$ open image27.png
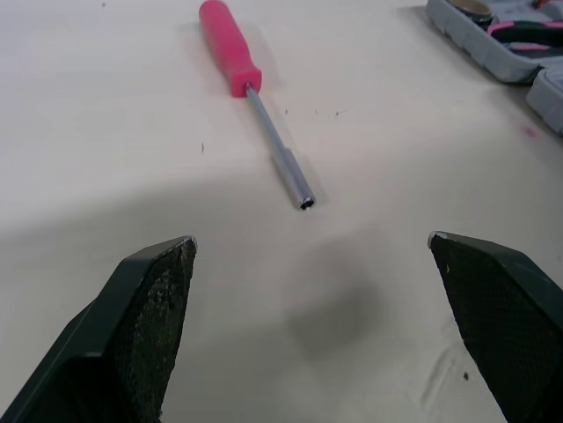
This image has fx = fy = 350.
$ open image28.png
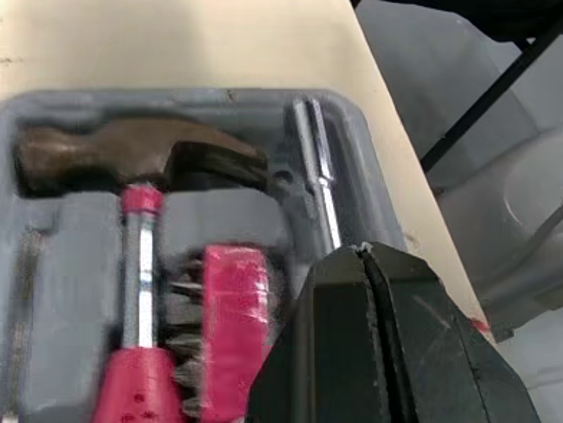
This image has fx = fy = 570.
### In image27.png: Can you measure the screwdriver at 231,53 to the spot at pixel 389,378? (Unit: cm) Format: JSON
{"answer_cm": 16.2}

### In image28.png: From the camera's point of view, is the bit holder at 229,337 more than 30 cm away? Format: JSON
{"answer": false}

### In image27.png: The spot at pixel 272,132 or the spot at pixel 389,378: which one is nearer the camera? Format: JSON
{"answer": "spot at pixel 389,378"}

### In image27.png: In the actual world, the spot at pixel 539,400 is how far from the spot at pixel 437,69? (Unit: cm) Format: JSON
{"answer_cm": 20.7}

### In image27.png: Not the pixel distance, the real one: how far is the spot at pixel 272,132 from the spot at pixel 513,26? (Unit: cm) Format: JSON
{"answer_cm": 19.0}

